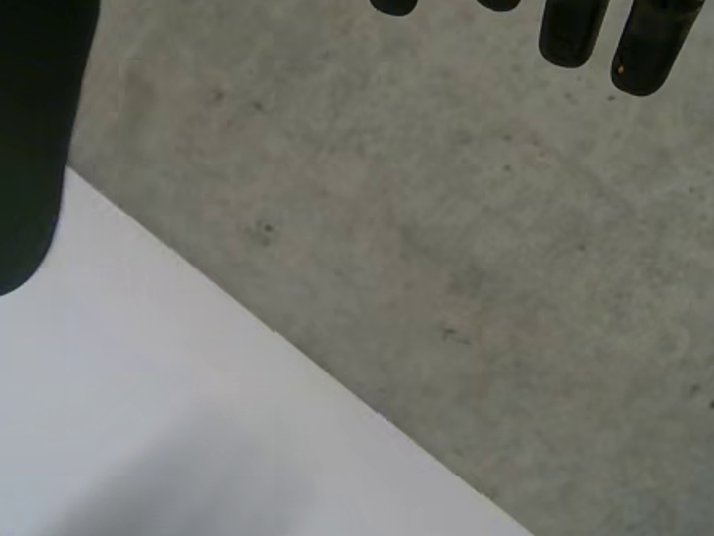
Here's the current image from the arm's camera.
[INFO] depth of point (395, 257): 0.614 meters
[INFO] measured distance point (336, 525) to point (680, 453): 0.357 meters
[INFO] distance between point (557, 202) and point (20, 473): 0.463 meters
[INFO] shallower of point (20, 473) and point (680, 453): point (20, 473)
